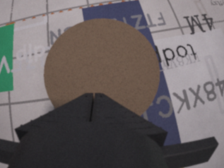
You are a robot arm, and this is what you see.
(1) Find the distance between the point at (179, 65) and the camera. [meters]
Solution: 0.152 m.
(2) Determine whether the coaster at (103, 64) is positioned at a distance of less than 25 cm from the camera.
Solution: Yes.
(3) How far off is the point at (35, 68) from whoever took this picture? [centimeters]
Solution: 14.6 cm.
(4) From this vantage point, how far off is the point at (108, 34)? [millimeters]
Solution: 151 mm.
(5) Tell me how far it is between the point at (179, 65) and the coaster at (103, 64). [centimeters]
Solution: 7.1 cm.
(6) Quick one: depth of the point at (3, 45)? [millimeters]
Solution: 149 mm.
